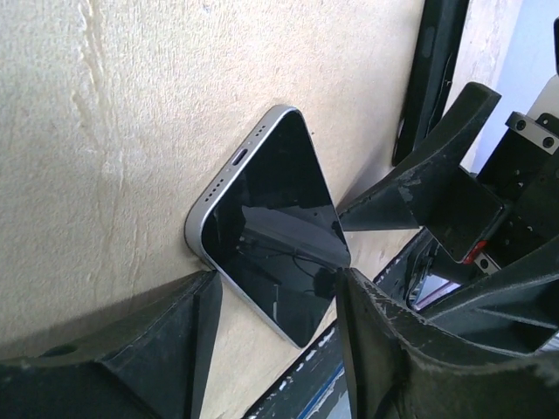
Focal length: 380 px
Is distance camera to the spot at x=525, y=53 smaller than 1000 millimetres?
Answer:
Yes
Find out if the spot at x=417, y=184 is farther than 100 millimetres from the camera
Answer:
Yes
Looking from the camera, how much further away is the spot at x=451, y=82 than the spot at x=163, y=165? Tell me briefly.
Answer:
The spot at x=451, y=82 is farther by 195 millimetres.
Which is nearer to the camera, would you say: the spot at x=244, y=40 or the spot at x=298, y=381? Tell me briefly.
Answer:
Looks like the spot at x=244, y=40.
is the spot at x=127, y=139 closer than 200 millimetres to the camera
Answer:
Yes
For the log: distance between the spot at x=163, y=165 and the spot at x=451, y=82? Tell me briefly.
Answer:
About 283 millimetres.
